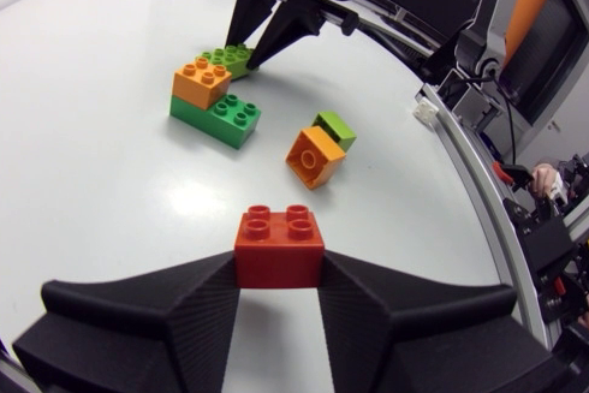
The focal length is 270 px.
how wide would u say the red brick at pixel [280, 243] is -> ~32 mm.
